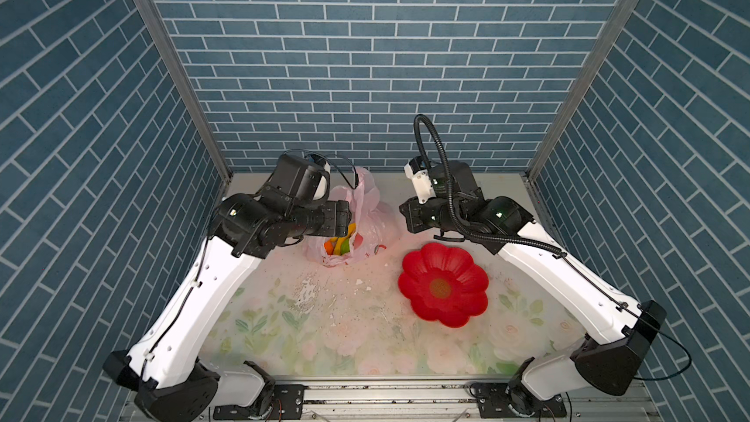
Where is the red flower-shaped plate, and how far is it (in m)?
(443, 284), 0.947 m
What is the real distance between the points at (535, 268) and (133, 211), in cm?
86.7
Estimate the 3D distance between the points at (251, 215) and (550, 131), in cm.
108.5
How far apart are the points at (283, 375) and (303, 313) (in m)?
0.16
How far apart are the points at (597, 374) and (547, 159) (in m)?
0.91
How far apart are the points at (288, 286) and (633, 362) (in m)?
0.79
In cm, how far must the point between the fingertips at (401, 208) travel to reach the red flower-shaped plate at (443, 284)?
34.5
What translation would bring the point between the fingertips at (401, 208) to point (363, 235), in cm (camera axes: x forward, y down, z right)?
15.5, 7.8, -8.9
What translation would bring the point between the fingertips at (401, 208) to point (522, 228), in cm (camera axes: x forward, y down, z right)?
-25.2, 2.4, 15.7
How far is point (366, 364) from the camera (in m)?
0.81
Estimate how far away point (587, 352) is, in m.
0.47
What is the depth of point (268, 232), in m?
0.41
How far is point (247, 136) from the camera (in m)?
1.14
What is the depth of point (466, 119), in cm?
108.6
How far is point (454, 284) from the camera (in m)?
0.95
